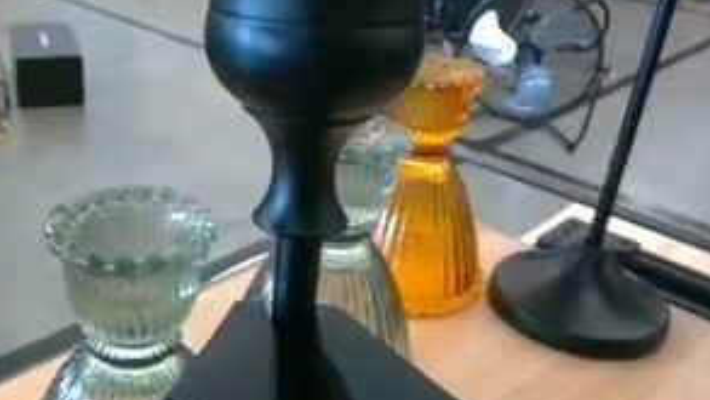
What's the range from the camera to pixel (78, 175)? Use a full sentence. Pixel (78, 175) sits 8 feet from the camera.
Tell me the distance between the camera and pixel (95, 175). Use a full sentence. The camera sees pixel (95, 175) at a depth of 8 feet.
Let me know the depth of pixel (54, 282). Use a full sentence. From the look of it, pixel (54, 282) is 6 feet from the camera.
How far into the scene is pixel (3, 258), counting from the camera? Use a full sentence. The z-distance from the camera to pixel (3, 258) is 7 feet.
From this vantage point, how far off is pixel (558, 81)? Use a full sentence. The camera depth at pixel (558, 81) is 13 feet.
